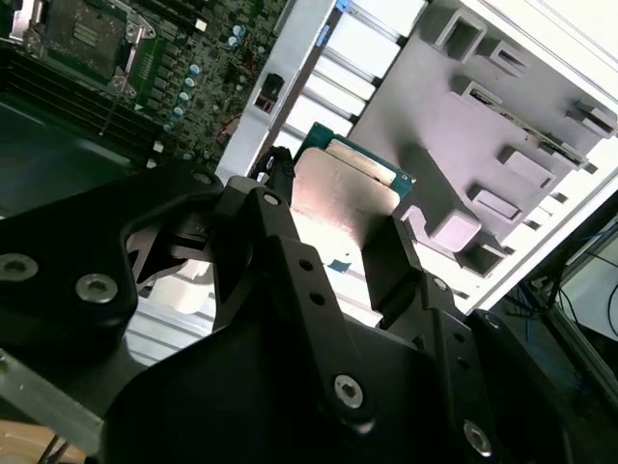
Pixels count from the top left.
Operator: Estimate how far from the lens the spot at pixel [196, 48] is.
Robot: It's roughly 0.324 m from the lens.
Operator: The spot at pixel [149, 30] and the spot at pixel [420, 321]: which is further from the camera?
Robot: The spot at pixel [149, 30] is further.
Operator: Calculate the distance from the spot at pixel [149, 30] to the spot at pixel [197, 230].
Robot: Looks like 0.285 m.
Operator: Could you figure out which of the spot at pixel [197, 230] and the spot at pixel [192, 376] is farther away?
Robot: The more distant is the spot at pixel [197, 230].
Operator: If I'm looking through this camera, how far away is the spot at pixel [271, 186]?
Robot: 0.129 m, roughly.
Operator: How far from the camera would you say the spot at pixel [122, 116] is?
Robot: Around 0.352 m.
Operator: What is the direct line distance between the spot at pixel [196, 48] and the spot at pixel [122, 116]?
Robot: My estimate is 0.096 m.
